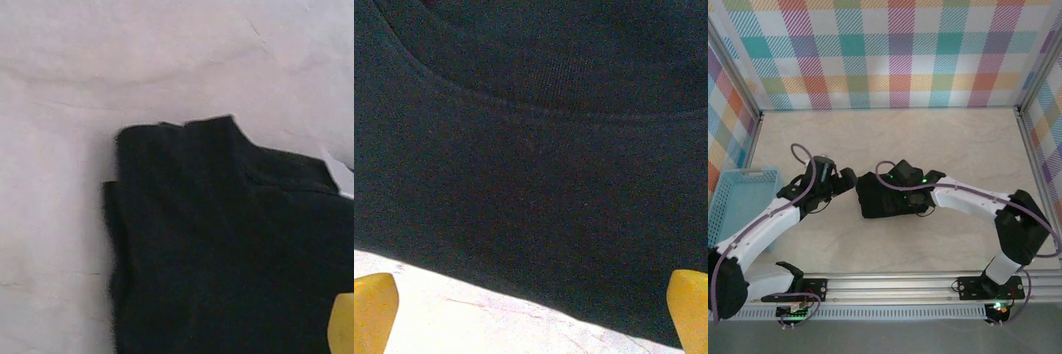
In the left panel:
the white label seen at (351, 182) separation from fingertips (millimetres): 222
